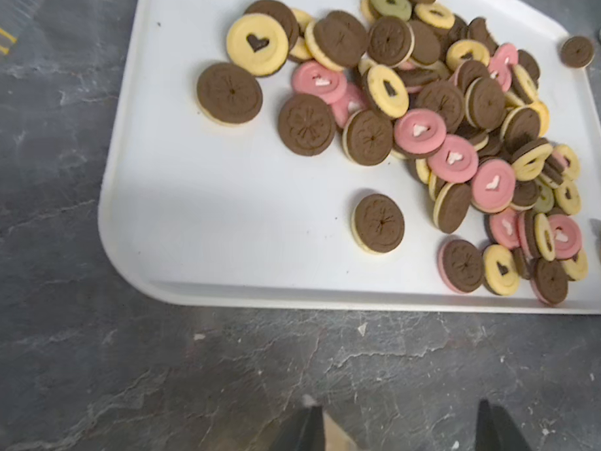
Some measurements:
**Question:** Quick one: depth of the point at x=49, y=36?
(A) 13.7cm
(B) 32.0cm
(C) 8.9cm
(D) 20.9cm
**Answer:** D

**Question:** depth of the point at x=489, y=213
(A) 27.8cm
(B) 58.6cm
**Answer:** A

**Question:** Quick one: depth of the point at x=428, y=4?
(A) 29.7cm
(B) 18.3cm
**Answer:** A

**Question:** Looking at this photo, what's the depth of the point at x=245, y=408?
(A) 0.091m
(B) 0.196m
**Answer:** B

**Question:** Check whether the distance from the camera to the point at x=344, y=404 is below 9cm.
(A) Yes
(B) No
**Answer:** B

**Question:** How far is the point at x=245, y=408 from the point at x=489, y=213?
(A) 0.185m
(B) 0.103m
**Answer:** A

